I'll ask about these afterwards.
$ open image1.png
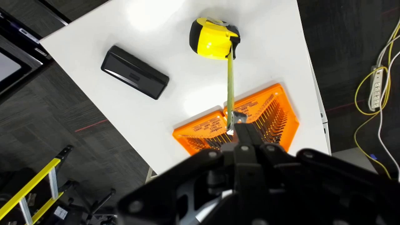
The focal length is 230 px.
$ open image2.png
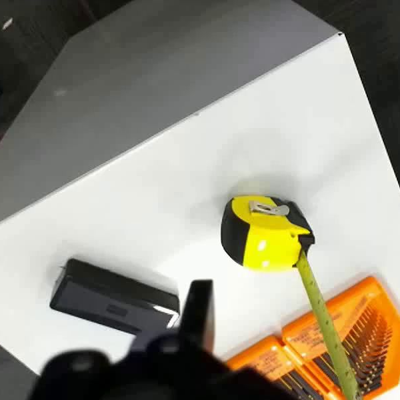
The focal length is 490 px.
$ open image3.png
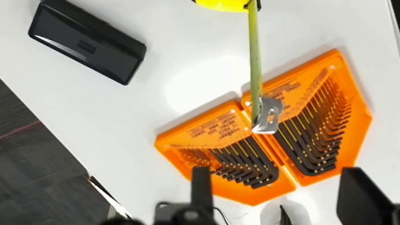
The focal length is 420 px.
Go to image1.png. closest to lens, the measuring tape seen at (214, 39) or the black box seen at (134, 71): measuring tape
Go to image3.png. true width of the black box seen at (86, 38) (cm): 5.3
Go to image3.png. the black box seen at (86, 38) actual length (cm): 12.1
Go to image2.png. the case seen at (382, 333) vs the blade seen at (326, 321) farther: case
